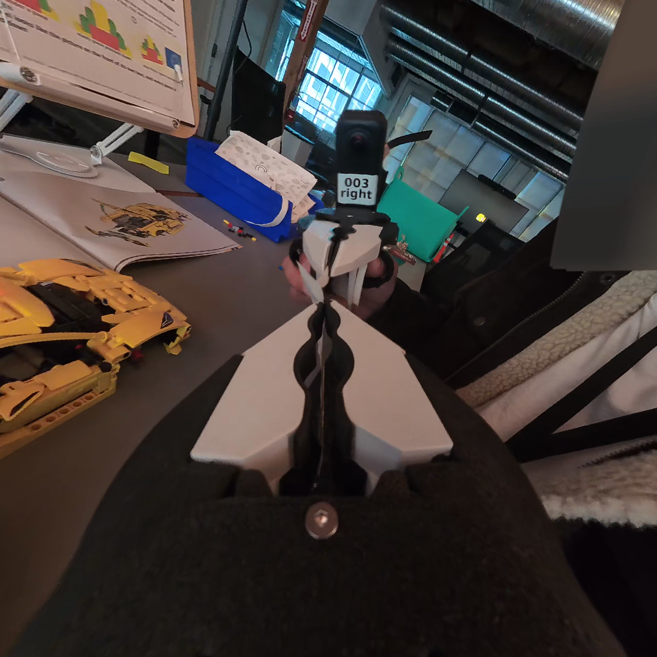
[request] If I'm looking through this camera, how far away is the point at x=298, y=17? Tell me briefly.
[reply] It's 470.0 centimeters away.
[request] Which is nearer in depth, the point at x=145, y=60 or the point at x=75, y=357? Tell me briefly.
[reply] That would be the point at x=75, y=357.
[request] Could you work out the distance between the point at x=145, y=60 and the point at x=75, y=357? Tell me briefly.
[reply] Approximately 48.1 centimeters.
